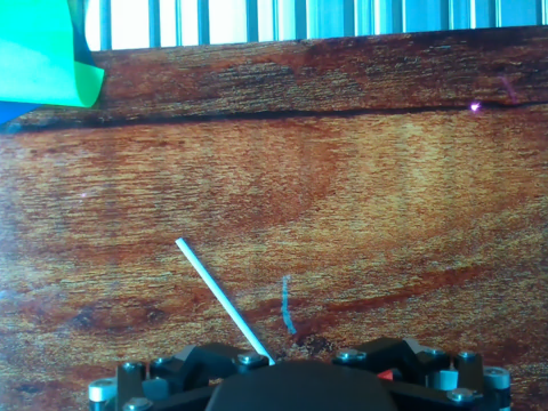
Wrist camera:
<question>What's the distance from my viewpoint to the point at (139, 306)?</question>
<answer>43.3 centimeters</answer>
<question>Depth to the point at (111, 90), please.</question>
<answer>43.2 centimeters</answer>
<question>Straight-line distance, the point at (111, 90) to the point at (139, 306)?</question>
<answer>17.8 centimeters</answer>
<question>Guess how far the point at (330, 297) is from the lens.</question>
<answer>42.5 centimeters</answer>
